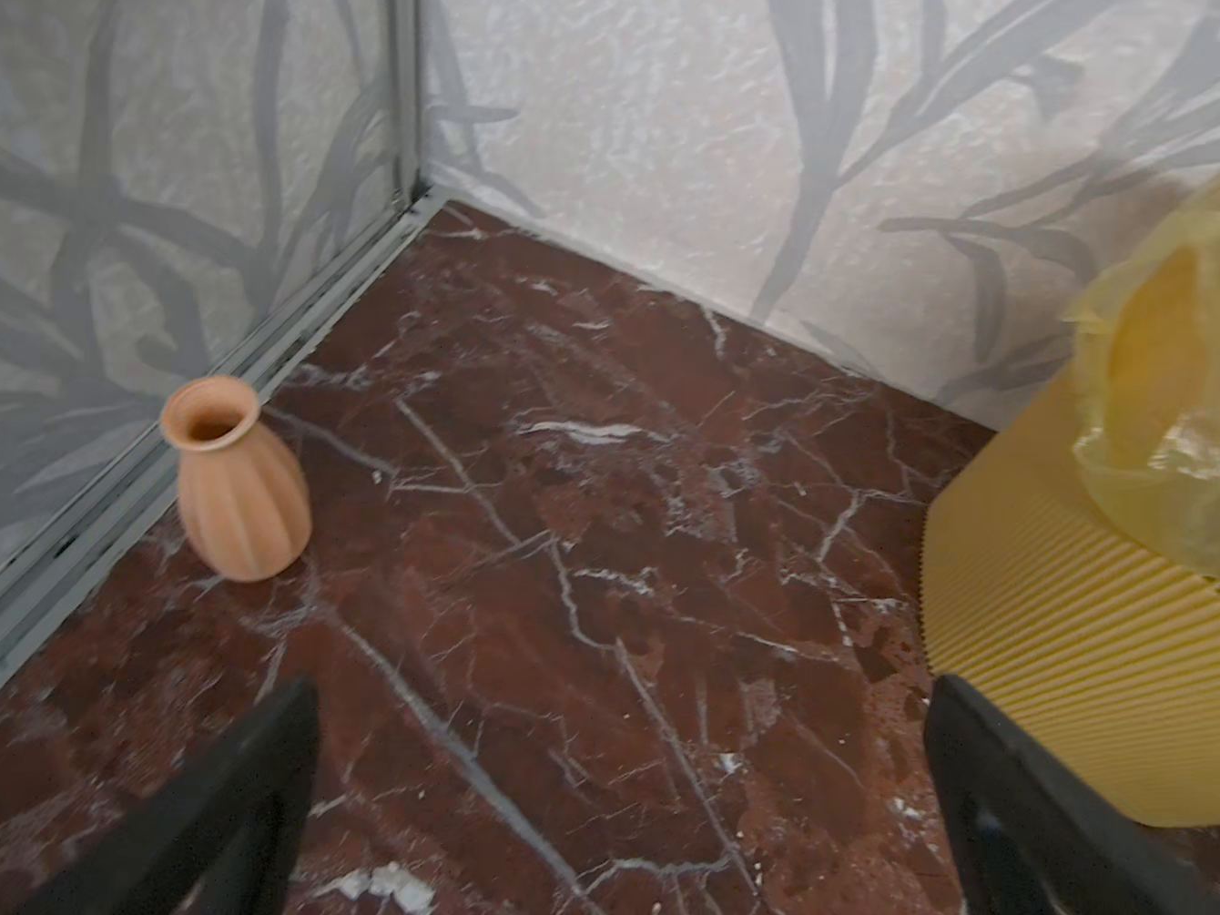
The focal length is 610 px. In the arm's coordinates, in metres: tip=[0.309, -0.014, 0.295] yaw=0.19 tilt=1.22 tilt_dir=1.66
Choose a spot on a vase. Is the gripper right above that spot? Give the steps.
Vase: at (241, 486)
Going straight down, the gripper lands at: (464, 895)
Gap right in the image ≈ -0.136 m
Gap up in the image ≈ 0.138 m
Image right, in the arm's axes = (cos(yaw), sin(yaw)) = (cos(0.19), sin(0.19)) = (0.982, 0.189)
Image up, in the arm's axes = (-sin(yaw), cos(yaw)) = (-0.189, 0.982)
Move = gap right × image right + gap up × image up = -0.136 × (0.982, 0.189) + 0.138 × (-0.189, 0.982) = (-0.160, 0.110) m
Goal = tip + move = (0.309, -0.014) + (-0.160, 0.110) = (0.149, 0.096) m
Length of the move = √((-0.160)² + 0.110²) = 0.194 m
Lined up (within 0.02 m)? 0.194 ≥ 0.02, so no
